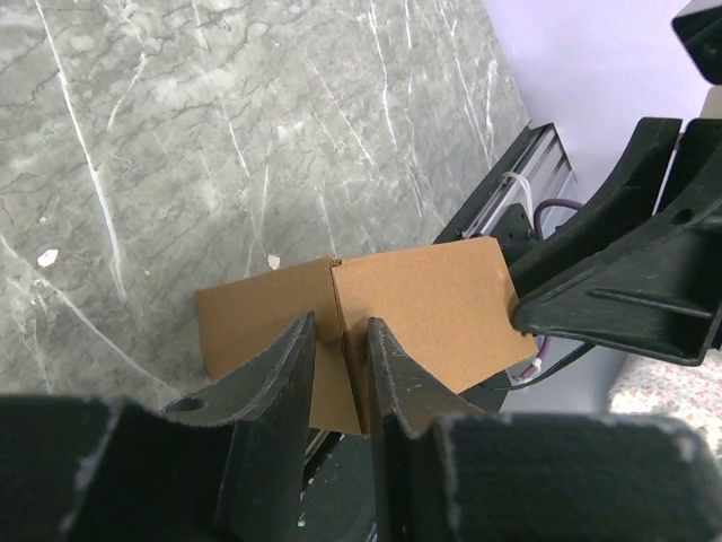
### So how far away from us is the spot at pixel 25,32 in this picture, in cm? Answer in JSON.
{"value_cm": 18.0}

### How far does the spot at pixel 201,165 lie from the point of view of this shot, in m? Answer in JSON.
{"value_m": 0.226}

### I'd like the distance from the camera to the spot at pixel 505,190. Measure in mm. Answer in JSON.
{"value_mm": 461}

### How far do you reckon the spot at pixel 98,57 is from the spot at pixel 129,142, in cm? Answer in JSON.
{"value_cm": 4.0}

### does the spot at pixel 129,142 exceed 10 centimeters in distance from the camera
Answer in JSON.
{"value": true}

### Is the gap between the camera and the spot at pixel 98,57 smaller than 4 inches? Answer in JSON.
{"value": false}

